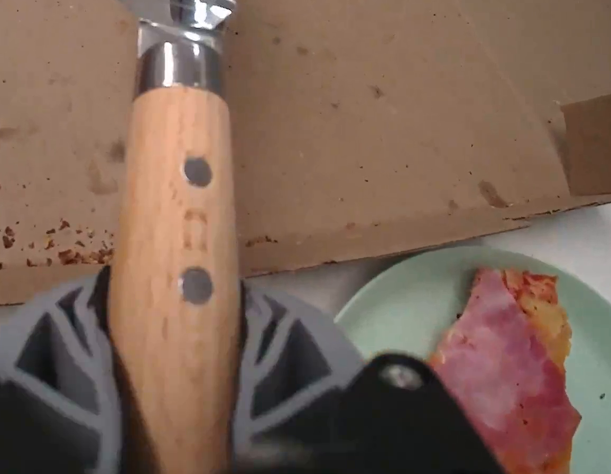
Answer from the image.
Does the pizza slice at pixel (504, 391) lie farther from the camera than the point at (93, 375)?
Yes.
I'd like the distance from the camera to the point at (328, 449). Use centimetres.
7.3 centimetres.
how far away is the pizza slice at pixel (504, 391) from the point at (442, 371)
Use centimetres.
2.6 centimetres.
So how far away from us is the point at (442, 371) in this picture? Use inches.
7.7 inches.
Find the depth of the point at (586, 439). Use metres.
0.225 metres.
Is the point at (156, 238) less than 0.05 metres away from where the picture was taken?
No.
